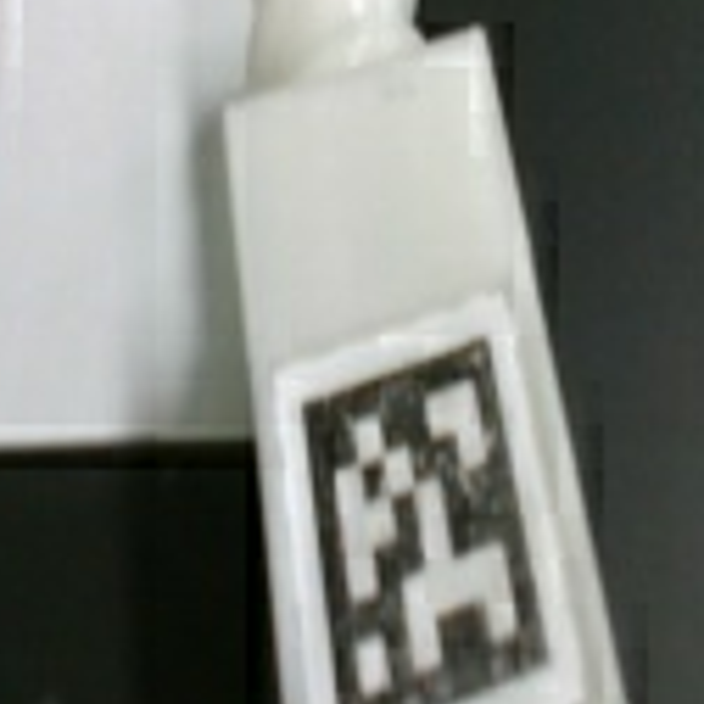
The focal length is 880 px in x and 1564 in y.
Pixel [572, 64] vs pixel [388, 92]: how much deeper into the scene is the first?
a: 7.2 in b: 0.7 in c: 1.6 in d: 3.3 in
c
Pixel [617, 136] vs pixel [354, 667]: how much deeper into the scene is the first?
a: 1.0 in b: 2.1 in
b
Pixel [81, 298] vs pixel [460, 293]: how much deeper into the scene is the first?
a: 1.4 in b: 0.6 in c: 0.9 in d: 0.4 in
a
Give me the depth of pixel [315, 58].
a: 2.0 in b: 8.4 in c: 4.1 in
c
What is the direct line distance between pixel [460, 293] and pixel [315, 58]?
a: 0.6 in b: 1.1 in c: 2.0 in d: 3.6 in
b
